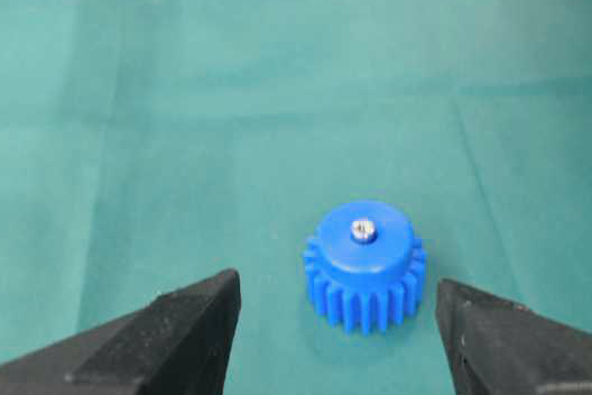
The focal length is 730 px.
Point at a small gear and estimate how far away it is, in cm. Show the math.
Pixel: (363, 257)
Edges: (357, 201), (373, 327)
Size in the image = sqrt((373 - 357)^2 + (327 - 201)^2) = 127 px
Physical size: about 6.7 cm
Depth = focal length * physical size / size in the image = 730 * 6.7 / 127 = 38.5 cm
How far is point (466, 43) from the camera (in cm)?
54.4
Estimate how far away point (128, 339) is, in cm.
10.5
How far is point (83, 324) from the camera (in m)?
0.394
